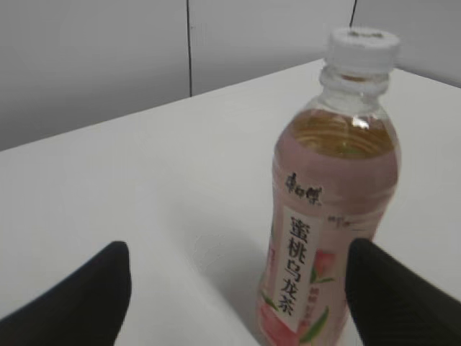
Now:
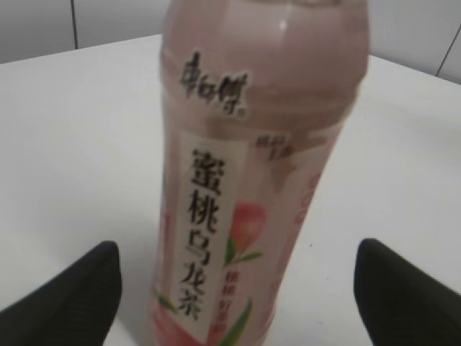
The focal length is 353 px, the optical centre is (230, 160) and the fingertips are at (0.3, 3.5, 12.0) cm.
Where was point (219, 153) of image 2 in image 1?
[306, 221]
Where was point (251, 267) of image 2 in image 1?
[327, 286]
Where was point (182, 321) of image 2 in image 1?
[280, 315]
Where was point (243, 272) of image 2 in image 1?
[321, 289]
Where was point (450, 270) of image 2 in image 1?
out of view
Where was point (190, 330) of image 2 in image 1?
[286, 322]
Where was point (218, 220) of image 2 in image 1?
[306, 256]
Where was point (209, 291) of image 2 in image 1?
[299, 298]
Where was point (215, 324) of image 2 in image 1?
[302, 320]
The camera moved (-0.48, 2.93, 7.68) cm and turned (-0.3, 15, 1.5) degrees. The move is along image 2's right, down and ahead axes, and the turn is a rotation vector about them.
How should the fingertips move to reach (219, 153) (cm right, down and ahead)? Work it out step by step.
Match in image 1: (306, 221)
Lens distortion: small
Corrected for the turn = (306, 221) rotated by (0.3, -15, -1.5) degrees = (214, 217)
Shift in y = 217 - 153 = 64 px
Pixels from centre = 217 - 160 = 57 px
Depth = (focal length · move down - pixels from centre · move ahead) / shift = (353 · 2.93 - 57 · 7.68) / 64 = (1034.29 - 437.76) / 64 = 596.53 / 64 = 9.3 cm
Right of the camera = (x - centre x) · depth / focal length = (219 - 230) · 9.3 / 353 = -0.3 cm
Down from the camera = (y - centre y) · depth / focal length = (153 - 160) · 9.3 / 353 = -0.2 cm
From the fingertips = (right, down, depth) - fingertips = (-0.3, -0.2, 9.3) - (0.3, 3.5, 12.0) = (-0.6, -3.7, -2.7) cm
Would the fingertips close on that exact spot? no
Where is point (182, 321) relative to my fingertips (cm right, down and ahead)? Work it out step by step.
Match in image 1: (280, 315)
Lens distortion: small, but the parallax is too slight for a reliable depth
Depth ≈ 13.5 cm
Right of the camera = (x - centre x) · depth / focal length = (182 - 230) · 13.5 / 353 = -1.8 cm
Down from the camera = (y - centre y) · depth / focal length = (321 - 160) · 13.5 / 353 = 6.2 cm
From the fingertips = (right, down, depth) - fingertips = (-1.8, 6.2, 13.5) - (0.3, 3.5, 12.0) = (-2.1, 2.7, 1.5) cm
Would the fingertips close on that exact spot? no
